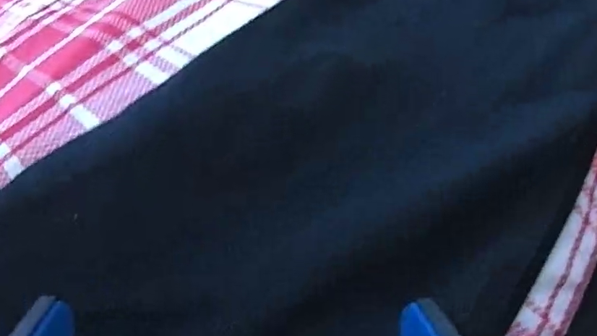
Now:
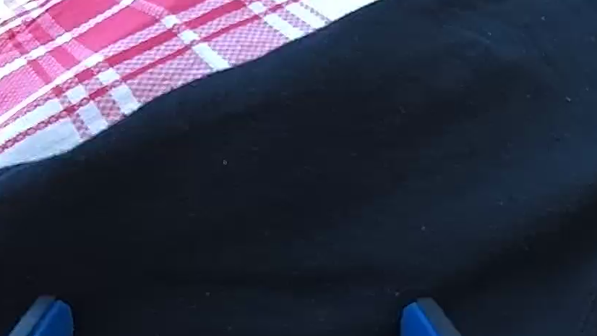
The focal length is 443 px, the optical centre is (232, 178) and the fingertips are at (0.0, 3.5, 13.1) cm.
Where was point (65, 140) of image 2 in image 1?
out of view
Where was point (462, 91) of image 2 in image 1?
[310, 109]
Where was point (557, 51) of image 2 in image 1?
[431, 42]
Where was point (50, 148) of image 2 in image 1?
out of view
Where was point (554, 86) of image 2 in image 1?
[427, 82]
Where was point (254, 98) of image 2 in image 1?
[122, 147]
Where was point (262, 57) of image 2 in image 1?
[127, 109]
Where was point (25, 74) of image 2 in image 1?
out of view
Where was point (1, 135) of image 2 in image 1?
out of view
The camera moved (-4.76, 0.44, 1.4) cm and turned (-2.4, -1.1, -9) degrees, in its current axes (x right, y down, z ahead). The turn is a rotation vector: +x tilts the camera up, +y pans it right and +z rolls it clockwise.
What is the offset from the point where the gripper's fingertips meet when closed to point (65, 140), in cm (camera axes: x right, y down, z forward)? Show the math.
In image 1: out of view, so can't triangulate
Estimated depth ~ 15.2 cm
Right of the camera ~ -6.1 cm
Down from the camera ~ -1.4 cm
From the fingertips = (right, down, depth) - fingertips = (-6.1, -1.4, 15.2) - (0.0, 3.5, 13.1) = (-6.1, -4.9, 2.1) cm
Would the fingertips close on that exact spot? no
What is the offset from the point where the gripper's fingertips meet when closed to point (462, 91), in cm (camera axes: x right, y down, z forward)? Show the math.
In image 1: (310, 109)
Lens distortion: too large to triangulate
Estimated depth ~ 14.1 cm
Right of the camera ~ 8.2 cm
Down from the camera ~ -3.1 cm
From the fingertips = (right, down, depth) - fingertips = (8.2, -3.1, 14.1) - (0.0, 3.5, 13.1) = (8.2, -6.6, 1.0) cm
Would the fingertips close on that exact spot? no
